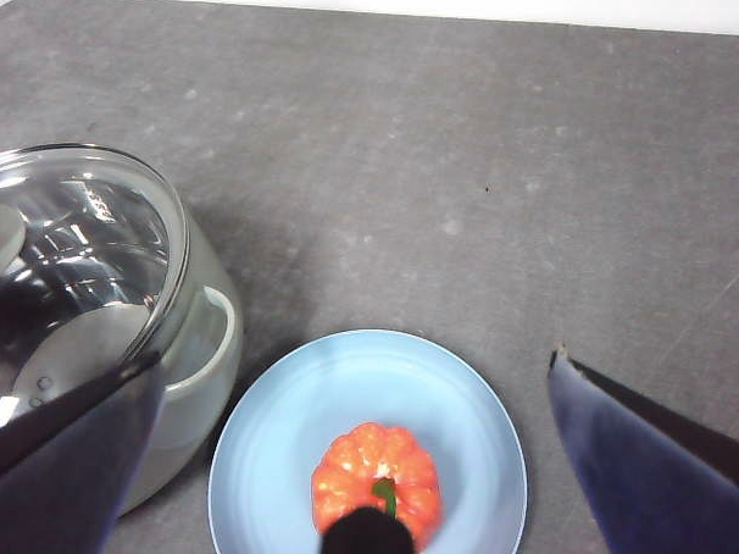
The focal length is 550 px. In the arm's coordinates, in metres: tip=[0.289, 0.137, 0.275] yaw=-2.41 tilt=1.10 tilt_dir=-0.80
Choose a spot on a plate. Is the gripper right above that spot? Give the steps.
Plate: pixel (288, 431)
Where the gripper would land: below the picture
Gap right in the picture ≈ -0.068 m
Gap up in the picture ≈ 0.098 m
Picture right, in the arm's axes = (cos(yaw), sin(yaw)) = (cos(-2.41), sin(-2.41)) = (-0.744, -0.668)
Picture up, in the arm's axes = (-sin(yaw), cos(yaw)) = (0.668, -0.744)
Move = gap right · picture right + gap up · picture up = -0.068 · (-0.744, -0.668) + 0.098 · (0.668, -0.744) = (0.116, -0.027) m
Target = tip + move = (0.289, 0.137) + (0.116, -0.027) = (0.405, 0.110) m
Distance to move = √(0.116² + (-0.027)²) = 0.119 m
Lined up (within 0.02 m)? 0.119 ≥ 0.02, so no
